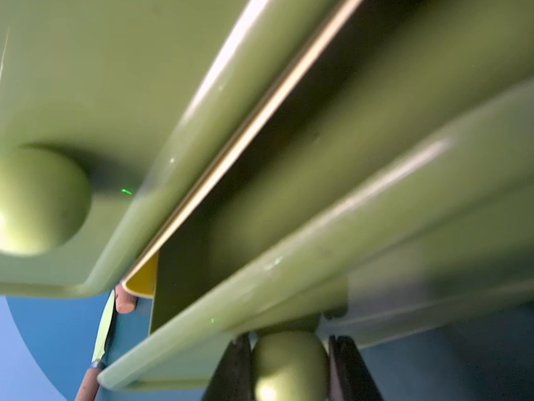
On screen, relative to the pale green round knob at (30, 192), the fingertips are lower.
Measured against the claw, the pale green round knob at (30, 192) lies left.
